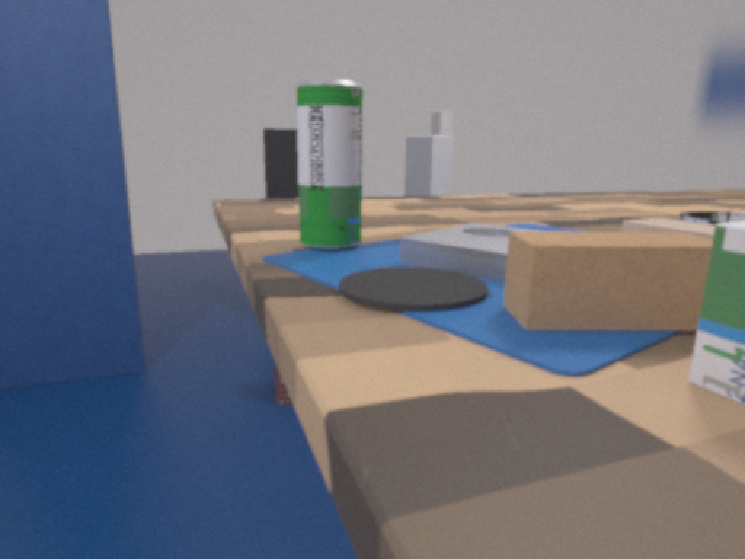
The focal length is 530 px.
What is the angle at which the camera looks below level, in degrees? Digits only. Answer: 14
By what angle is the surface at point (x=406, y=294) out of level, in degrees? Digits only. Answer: 0
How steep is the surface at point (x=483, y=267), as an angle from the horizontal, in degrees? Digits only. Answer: 90
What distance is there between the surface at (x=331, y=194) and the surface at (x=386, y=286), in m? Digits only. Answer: 0.132
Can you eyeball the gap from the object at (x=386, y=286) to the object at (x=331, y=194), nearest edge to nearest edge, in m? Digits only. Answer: 0.078
